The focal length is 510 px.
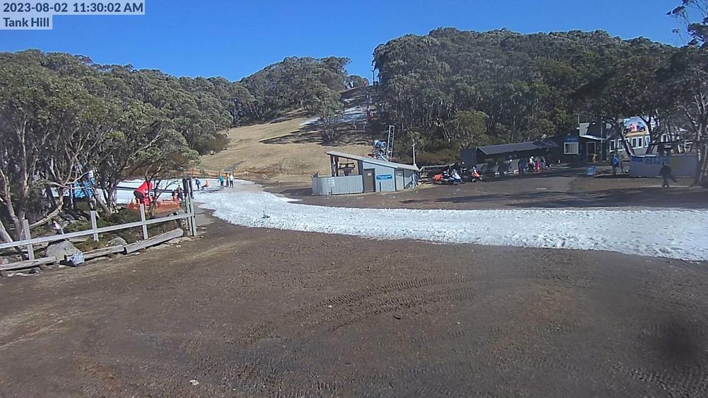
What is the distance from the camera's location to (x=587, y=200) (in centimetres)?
2322

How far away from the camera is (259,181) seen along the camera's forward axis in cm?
6150

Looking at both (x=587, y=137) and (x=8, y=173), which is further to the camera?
(x=587, y=137)

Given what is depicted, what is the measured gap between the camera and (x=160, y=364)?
6.48 m

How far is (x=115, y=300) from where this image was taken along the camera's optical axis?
10.3 metres

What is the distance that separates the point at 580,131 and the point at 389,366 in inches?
2442

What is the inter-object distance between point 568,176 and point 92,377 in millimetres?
40493

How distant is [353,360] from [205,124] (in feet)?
249

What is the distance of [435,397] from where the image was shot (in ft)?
16.4

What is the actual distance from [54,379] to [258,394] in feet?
9.21

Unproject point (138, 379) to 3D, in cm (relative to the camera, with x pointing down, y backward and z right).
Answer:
(214, -600, -256)

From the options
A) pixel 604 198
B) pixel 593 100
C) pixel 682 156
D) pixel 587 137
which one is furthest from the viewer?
pixel 587 137

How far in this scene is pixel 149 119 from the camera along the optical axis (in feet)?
78.8

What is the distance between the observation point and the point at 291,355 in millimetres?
6480

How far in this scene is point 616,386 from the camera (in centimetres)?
495

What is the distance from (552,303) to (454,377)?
303cm

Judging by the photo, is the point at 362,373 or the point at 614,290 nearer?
the point at 362,373

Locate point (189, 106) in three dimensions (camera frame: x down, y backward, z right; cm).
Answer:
(-1327, -7231, -2356)

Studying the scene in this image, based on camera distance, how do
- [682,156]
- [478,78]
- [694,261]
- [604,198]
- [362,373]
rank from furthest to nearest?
[478,78] > [682,156] > [604,198] > [694,261] > [362,373]

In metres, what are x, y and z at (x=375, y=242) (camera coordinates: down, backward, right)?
(1.32, -15.14, 0.64)

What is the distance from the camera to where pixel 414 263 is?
37.9 feet

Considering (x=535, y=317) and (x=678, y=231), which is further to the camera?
(x=678, y=231)

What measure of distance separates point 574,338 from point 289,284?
5894mm
